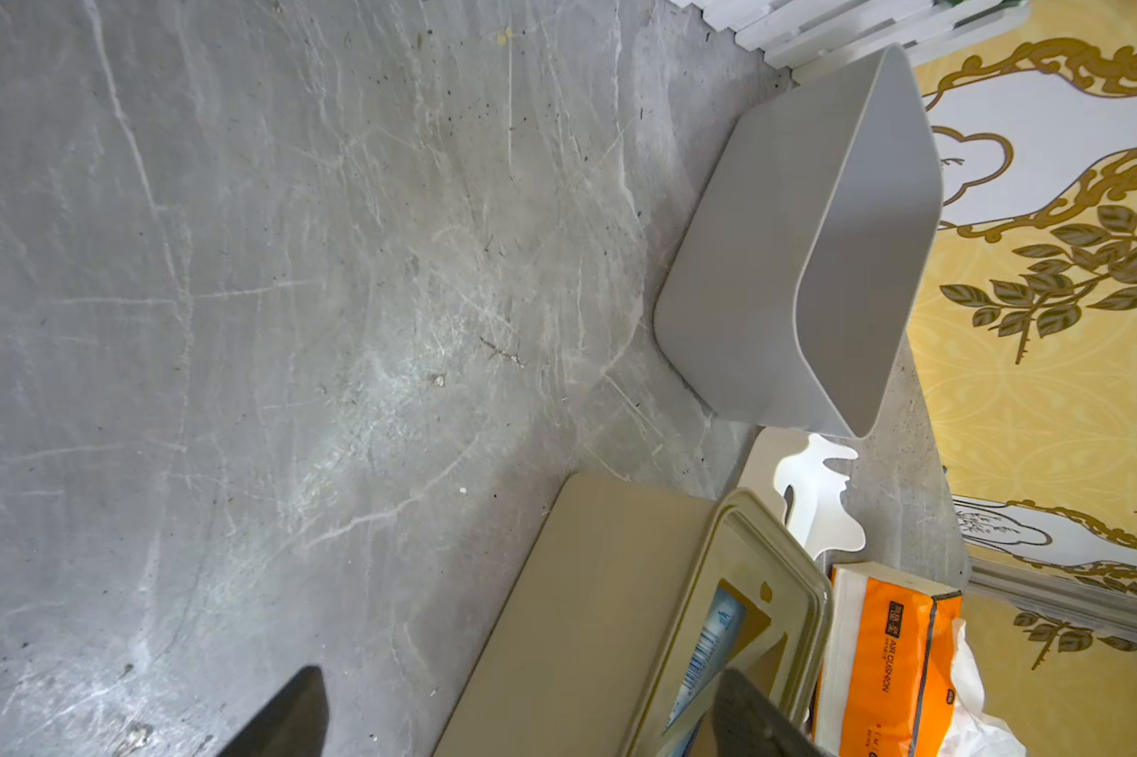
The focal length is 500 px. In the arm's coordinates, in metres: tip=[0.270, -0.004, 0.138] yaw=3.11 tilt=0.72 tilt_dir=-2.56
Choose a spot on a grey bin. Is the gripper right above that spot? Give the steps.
Grey bin: pixel (761, 249)
Going straight down, the gripper lands at: (322, 525)
Gap right in the picture ≈ 0.201 m
Gap up in the picture ≈ 0.115 m
Picture right, in the arm's axes = (cos(yaw), sin(yaw)) = (cos(3.11), sin(3.11)) = (-1.000, 0.032)
Picture up, in the arm's axes = (-sin(yaw), cos(yaw)) = (-0.032, -1.000)
Move = gap right × picture right + gap up × picture up = 0.201 × (-1.000, 0.032) + 0.115 × (-0.032, -1.000) = (-0.205, -0.109) m
Goal = tip + move = (0.270, -0.004) + (-0.205, -0.109) = (0.065, -0.113) m
Length of the move = √((-0.205)² + (-0.109)²) = 0.232 m
Lined up (within 0.02 m)? 0.232 ≥ 0.02, so no
